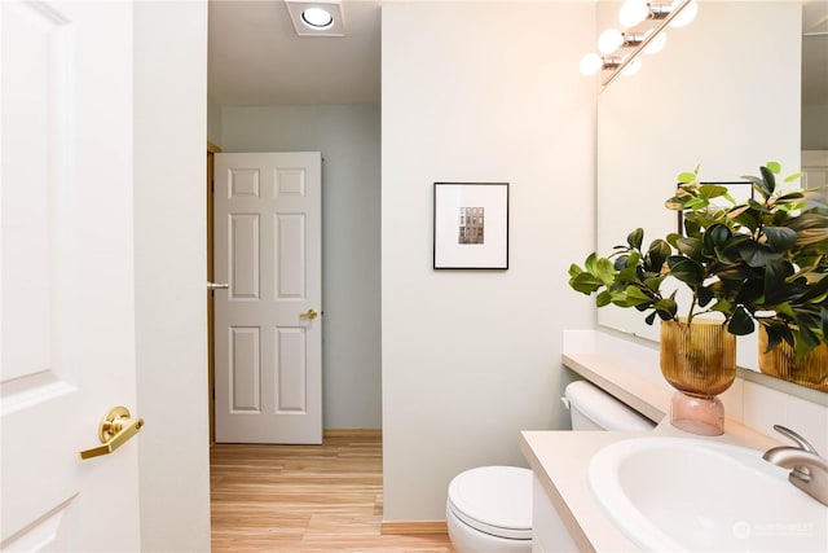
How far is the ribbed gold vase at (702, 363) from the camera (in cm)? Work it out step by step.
Edges: (697, 317), (698, 397)
True size: about 19.1 cm
Apparent size = sqrt((698 - 697)^2 + (397 - 317)^2) = 80 px
Focal length: about 360 px
Depth = focal length * true size / apparent size = 360 * 19.1 / 80 = 86.0 cm
